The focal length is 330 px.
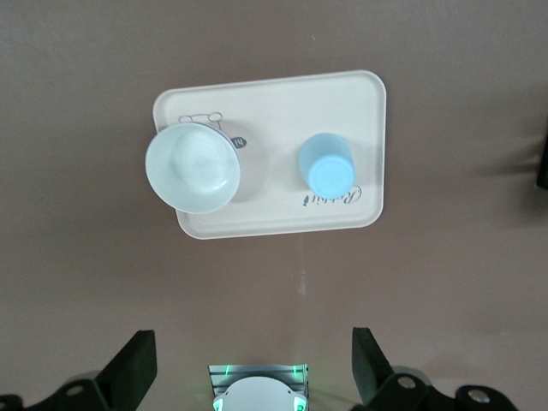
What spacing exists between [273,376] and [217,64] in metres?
0.562

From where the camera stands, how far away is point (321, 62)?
1.376ft

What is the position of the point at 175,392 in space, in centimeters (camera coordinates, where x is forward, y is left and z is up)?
(67.0, 20.7, -37.3)

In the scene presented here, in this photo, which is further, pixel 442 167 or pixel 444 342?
pixel 444 342

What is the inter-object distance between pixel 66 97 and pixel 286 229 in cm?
35.5

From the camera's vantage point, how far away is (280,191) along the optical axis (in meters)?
0.489

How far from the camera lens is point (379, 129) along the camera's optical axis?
17.69 inches

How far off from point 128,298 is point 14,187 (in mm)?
245

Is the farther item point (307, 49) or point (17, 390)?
point (17, 390)

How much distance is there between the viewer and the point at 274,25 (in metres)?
0.403

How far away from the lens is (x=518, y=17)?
1.297ft

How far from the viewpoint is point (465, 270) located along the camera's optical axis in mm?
540

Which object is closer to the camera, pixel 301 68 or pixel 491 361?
pixel 301 68

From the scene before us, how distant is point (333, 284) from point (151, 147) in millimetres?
354

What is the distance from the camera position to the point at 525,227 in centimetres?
50.7

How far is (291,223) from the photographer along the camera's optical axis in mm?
509

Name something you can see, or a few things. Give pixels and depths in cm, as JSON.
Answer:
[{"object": "cream tray", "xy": [369, 136], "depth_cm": 45.4}]

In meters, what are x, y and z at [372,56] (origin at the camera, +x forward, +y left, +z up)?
(0.416, -0.121, 0.192)
